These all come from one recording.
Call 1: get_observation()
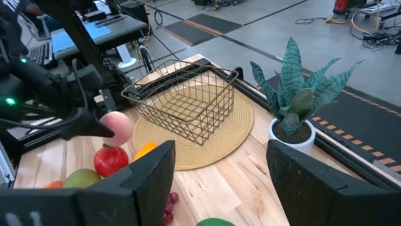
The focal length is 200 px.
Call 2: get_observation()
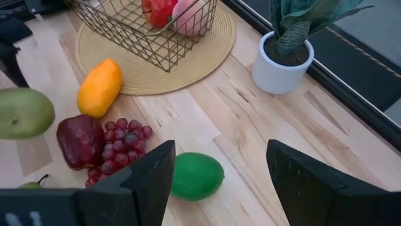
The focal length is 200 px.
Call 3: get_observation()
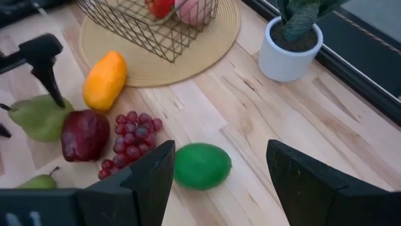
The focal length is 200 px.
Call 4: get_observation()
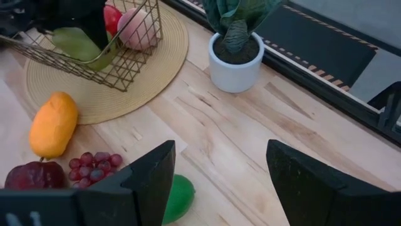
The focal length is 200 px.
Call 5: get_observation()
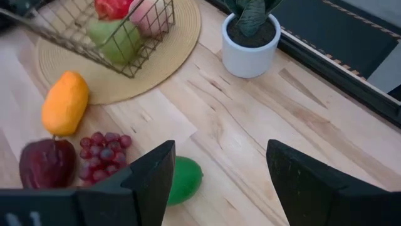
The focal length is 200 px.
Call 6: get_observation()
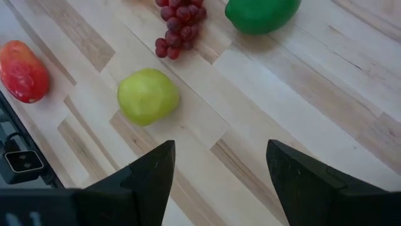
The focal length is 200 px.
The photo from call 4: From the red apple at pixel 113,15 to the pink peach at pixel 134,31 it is 11.2 cm.
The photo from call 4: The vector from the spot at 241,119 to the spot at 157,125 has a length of 15.2 cm.
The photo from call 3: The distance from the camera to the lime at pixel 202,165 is 26.5 cm.
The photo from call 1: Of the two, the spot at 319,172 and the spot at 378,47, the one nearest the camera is the spot at 319,172.
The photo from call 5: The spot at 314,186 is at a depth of 6.7 cm.
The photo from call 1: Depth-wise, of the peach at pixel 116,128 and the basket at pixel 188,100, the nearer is the peach.
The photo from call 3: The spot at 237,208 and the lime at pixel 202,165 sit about 9.1 cm from each other.
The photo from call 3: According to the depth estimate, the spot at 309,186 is 7.0 cm from the camera.
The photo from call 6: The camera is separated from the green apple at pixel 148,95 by 24.6 cm.
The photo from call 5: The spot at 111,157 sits 29.3 cm from the camera.
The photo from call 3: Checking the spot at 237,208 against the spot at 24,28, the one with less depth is the spot at 237,208.
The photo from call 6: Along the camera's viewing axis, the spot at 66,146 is 36.3 cm out.
